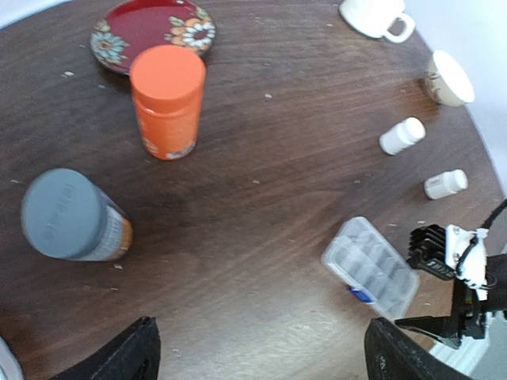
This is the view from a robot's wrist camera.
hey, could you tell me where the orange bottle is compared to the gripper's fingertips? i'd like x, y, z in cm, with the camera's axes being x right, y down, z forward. (-6.4, -13.7, 6.8)
